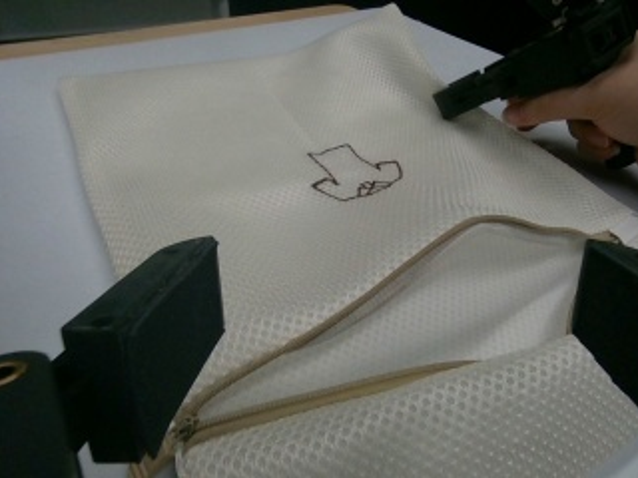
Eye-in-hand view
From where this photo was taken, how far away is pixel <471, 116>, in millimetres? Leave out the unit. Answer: 347
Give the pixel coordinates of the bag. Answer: <264, 130>
